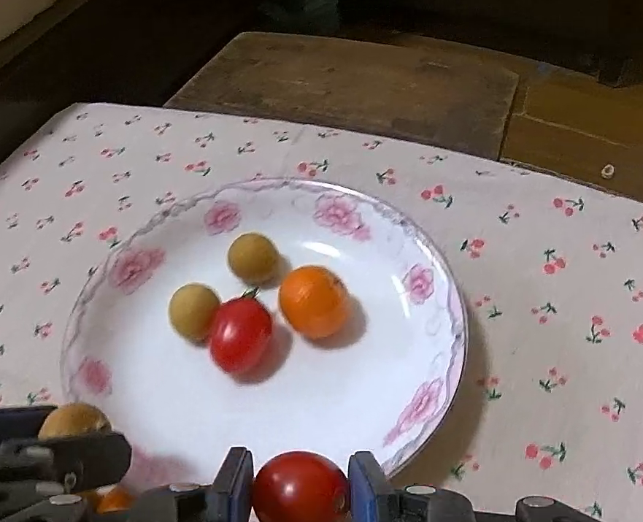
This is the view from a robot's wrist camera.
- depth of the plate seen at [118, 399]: 241 millimeters
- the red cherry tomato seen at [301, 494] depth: 125 millimeters
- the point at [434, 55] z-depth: 477 millimeters
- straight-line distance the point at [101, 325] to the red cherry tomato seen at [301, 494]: 175 millimeters
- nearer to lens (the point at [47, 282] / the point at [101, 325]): the point at [101, 325]
